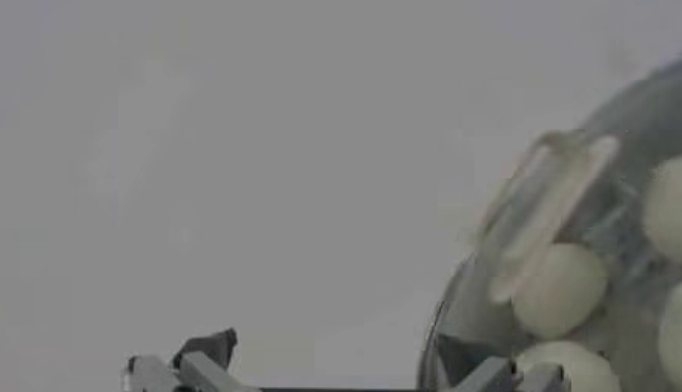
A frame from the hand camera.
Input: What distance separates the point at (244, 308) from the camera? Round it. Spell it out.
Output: Twenty-five inches.
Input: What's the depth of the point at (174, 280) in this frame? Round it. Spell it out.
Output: Twenty-five inches.
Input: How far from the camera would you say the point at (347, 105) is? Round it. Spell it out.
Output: Twenty-six inches.
